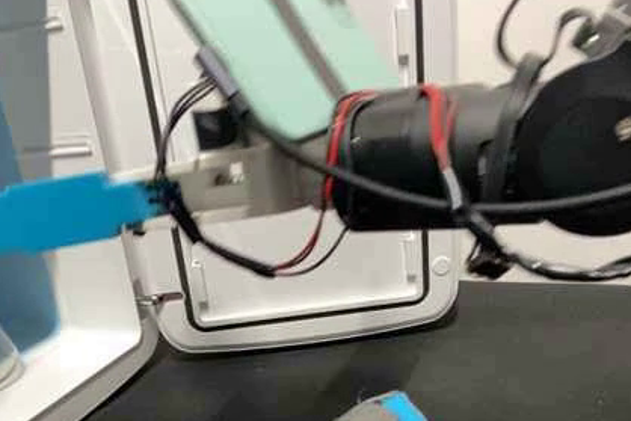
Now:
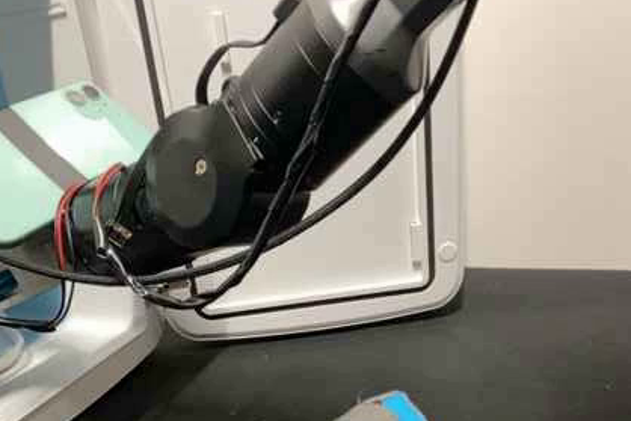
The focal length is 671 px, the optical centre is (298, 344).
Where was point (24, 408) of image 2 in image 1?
[18, 419]
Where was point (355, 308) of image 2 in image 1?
[350, 321]
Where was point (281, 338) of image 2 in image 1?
[276, 351]
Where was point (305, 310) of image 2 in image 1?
[300, 322]
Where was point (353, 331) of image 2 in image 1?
[348, 344]
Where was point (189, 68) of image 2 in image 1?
[185, 82]
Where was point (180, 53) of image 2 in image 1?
[176, 67]
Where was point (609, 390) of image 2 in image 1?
[603, 403]
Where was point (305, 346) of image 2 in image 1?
[300, 359]
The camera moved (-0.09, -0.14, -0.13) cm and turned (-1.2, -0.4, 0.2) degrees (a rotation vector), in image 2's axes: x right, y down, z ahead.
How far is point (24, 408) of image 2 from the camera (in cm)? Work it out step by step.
Match in image 1: (18, 419)
Lens distortion: small
Corrected for the turn = (18, 419) rotated by (1.2, 0.4, -0.2) degrees = (24, 406)
Parallax in y = 406 - 408 = -2 px, too small to triangulate
Depth ≈ 46.6 cm
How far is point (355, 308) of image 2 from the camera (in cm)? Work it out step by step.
Match in image 1: (350, 321)
Lens distortion: small
Corrected for the turn = (350, 321) rotated by (1.2, 0.4, -0.2) degrees = (355, 307)
Parallax in y = 307 - 308 = -1 px, too small to triangulate
Depth ≈ 59.1 cm
